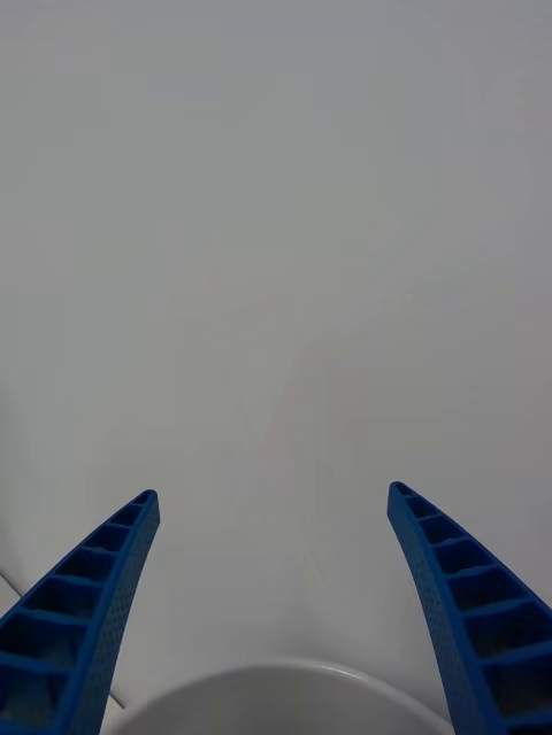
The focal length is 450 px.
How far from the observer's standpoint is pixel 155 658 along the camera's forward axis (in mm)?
374

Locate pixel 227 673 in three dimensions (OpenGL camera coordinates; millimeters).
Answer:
(-24, -157, -229)

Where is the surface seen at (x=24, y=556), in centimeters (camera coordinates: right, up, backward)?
(-28.0, -21.1, -50.0)

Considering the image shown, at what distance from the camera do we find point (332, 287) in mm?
222

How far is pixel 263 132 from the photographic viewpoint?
23.0 cm

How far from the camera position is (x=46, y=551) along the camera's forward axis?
1.542 ft

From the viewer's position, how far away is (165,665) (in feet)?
1.209

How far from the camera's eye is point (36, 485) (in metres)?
0.457

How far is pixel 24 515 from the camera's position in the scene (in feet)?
1.589

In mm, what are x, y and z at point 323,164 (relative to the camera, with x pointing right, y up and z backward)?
(24, 97, -214)

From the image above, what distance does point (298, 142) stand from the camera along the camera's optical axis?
219mm

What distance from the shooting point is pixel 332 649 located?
0.259 m
